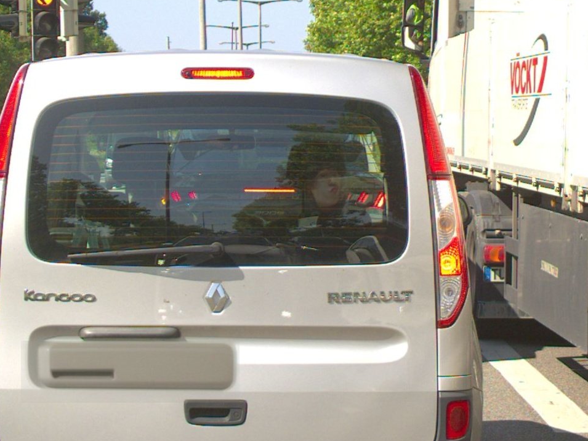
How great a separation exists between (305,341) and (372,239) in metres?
0.73

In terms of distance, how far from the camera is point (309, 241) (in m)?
8.32

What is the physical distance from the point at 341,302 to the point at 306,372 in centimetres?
25

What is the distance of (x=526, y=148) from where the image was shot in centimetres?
1373

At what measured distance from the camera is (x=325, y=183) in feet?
27.5

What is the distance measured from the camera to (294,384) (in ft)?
21.8

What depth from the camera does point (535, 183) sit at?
13340 mm

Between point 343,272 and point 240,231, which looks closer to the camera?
point 343,272

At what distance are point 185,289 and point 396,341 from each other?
687mm

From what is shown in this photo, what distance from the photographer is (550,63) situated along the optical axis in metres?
12.7

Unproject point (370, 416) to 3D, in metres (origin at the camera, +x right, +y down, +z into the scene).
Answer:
(0.24, 0.61, 6.67)

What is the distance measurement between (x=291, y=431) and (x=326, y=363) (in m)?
0.24

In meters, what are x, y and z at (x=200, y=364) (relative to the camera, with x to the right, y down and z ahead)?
(-0.30, 0.46, 6.75)

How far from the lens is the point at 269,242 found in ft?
22.5

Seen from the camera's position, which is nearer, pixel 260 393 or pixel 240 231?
pixel 260 393

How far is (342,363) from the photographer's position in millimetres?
6697

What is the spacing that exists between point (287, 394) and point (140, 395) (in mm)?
527

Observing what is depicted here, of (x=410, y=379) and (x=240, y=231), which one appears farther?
(x=240, y=231)

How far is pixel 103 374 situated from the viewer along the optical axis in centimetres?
687

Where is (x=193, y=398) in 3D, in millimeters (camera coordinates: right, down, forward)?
(-330, 578, 6930)

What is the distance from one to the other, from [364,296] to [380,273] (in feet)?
0.32
